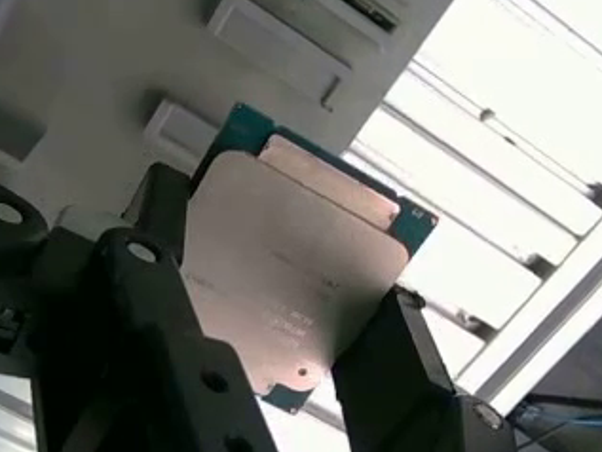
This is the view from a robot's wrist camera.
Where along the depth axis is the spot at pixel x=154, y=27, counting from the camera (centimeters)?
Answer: 29.2
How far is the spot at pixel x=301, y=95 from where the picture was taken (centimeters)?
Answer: 30.5
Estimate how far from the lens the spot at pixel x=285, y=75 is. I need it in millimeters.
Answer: 293
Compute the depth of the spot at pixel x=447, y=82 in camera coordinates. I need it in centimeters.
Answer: 31.9
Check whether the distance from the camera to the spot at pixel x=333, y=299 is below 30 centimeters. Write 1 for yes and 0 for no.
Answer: 1
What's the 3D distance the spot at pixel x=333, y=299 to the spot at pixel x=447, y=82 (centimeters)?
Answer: 19.5
